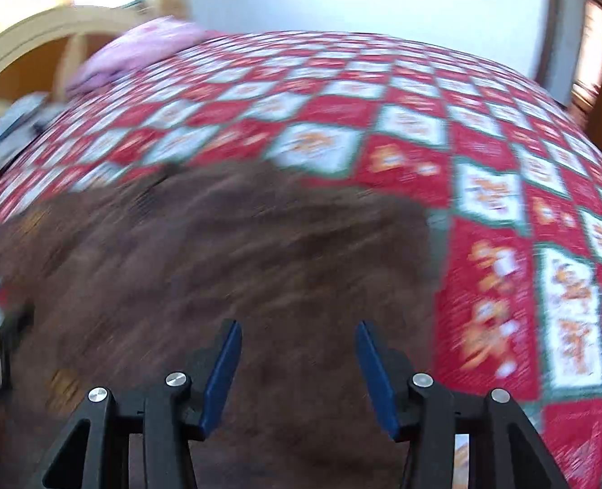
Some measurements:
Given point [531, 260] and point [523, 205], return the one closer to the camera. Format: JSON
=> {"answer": "point [531, 260]"}
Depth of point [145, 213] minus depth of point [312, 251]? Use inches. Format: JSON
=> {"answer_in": 1.5}
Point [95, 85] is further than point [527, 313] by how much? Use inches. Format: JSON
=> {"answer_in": 22.6}
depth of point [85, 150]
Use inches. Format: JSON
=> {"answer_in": 14.4}
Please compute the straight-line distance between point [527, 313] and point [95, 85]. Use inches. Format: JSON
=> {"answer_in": 51.9}
